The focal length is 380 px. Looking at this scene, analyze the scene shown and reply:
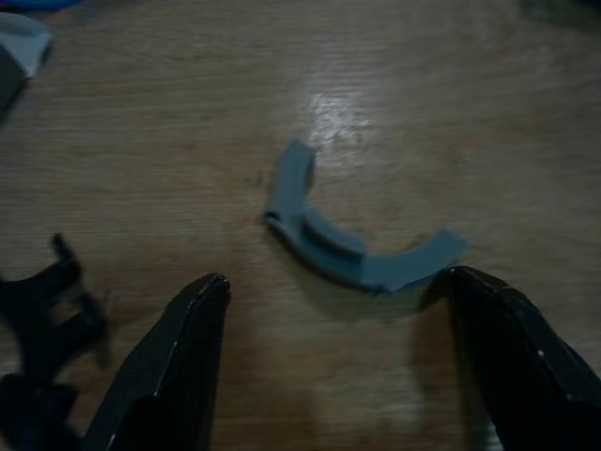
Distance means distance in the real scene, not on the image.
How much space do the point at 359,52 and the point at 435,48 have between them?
0.097ft

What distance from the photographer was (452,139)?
12.9 cm

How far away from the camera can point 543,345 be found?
2.80 inches

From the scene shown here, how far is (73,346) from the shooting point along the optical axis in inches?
4.08

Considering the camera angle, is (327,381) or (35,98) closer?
(327,381)

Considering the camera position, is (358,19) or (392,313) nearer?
(392,313)

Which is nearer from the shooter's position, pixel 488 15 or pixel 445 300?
pixel 445 300

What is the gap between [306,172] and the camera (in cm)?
12.2

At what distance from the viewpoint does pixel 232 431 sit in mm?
95

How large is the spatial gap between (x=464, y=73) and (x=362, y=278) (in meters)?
0.09

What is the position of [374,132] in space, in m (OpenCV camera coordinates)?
(0.024, -0.034, 0.132)

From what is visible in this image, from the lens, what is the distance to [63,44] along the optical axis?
0.17m

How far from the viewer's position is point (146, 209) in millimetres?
124

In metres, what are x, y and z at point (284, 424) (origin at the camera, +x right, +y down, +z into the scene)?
(-0.006, 0.048, 0.096)

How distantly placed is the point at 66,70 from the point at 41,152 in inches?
1.67

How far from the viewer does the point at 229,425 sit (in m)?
0.10

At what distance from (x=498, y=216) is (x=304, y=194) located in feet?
0.19

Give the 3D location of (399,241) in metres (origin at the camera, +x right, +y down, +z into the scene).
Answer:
(0.028, 0.003, 0.114)

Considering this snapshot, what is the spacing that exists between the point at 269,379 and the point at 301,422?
0.01 metres

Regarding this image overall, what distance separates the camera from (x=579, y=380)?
0.07 meters

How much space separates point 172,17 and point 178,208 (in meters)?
0.10
